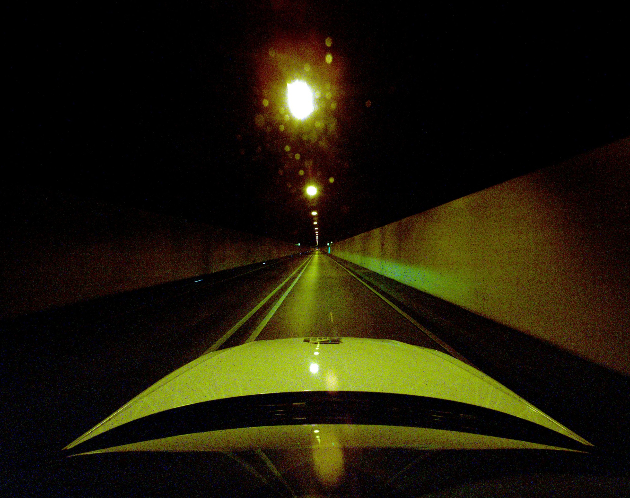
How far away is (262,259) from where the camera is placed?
83.1ft

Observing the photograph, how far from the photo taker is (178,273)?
10.2 meters

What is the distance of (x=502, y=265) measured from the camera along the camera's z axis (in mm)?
4350

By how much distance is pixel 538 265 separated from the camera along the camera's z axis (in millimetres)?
3648

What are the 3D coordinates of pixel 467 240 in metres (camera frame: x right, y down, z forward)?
(3.40, -0.16, 5.41)

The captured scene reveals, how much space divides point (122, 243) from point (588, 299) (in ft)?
34.5

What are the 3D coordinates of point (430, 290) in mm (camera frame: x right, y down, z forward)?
(3437, 1323, 7278)

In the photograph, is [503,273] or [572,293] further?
[503,273]

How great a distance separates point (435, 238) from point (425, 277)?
4.36ft

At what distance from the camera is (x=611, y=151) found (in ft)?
8.99

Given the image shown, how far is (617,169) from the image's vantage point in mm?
2691

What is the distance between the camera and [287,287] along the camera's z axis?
953cm

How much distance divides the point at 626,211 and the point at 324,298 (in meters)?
5.89

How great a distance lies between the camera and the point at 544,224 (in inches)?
140

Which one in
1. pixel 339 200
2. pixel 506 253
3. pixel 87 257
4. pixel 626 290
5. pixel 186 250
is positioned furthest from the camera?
pixel 339 200

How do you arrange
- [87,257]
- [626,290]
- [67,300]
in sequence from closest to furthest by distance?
[626,290]
[67,300]
[87,257]

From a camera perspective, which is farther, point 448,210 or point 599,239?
point 448,210

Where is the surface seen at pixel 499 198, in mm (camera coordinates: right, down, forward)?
(3420, -915, 4477)

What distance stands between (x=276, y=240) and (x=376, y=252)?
2274cm

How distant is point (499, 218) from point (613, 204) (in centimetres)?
174

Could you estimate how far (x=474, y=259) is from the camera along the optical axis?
5170mm

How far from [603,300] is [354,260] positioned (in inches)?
777

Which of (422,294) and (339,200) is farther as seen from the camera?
(339,200)
